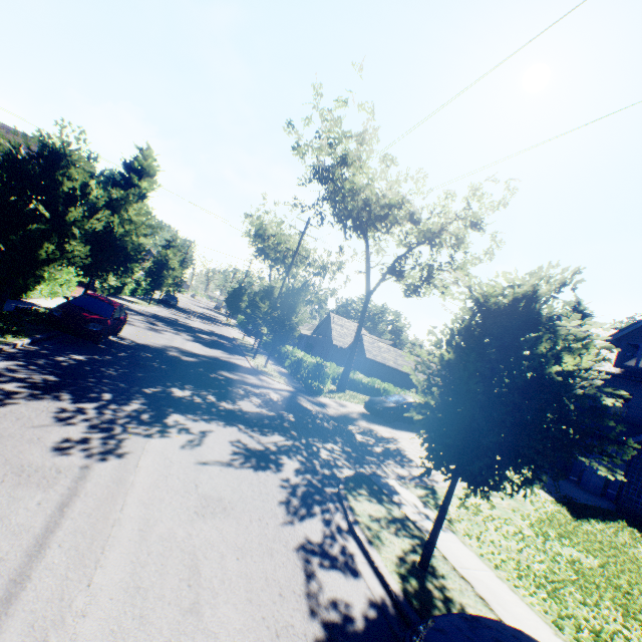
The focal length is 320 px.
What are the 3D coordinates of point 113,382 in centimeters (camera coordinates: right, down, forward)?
(-628, 187, 973)

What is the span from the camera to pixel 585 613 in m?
7.07

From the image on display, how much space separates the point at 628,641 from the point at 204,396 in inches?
484

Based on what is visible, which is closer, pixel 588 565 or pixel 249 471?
pixel 249 471

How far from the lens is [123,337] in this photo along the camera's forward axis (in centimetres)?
1603

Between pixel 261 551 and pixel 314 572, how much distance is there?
92cm

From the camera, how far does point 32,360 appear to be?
29.8 ft

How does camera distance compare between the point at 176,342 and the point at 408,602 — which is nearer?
the point at 408,602

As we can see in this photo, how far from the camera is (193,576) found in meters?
4.23

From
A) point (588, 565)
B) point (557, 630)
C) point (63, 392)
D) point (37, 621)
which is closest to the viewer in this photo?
point (37, 621)

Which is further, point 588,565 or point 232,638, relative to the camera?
point 588,565

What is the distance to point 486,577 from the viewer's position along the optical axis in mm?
6805

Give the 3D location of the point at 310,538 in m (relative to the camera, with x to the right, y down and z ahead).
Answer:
(-0.20, 4.06, 6.00)

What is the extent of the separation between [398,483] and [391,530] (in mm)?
3378

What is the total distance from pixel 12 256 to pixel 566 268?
1421 cm

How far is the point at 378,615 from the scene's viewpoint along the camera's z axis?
4812mm

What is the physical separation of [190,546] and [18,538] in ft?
6.66

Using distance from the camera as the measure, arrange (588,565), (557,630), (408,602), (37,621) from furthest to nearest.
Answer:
(588,565)
(557,630)
(408,602)
(37,621)

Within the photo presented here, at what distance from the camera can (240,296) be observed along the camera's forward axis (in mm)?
52844

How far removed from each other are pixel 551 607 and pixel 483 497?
108 inches

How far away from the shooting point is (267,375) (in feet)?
66.6

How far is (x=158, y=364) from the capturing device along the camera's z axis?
44.6ft

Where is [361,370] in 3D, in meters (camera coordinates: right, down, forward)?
(4.49, 5.49, 35.50)
